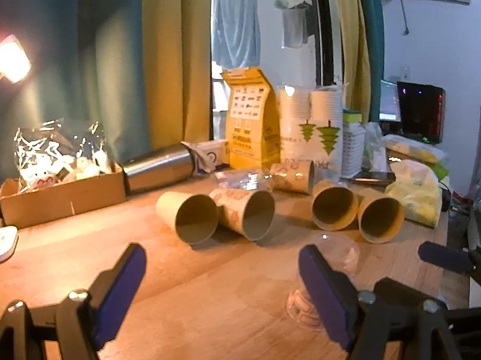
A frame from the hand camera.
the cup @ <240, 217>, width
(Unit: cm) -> Approximately 5.8cm
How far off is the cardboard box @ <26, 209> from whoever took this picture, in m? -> Approximately 0.329m
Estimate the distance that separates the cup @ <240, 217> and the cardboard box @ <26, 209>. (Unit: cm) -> Approximately 37.3cm
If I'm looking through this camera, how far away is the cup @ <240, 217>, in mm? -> Approximately 304mm
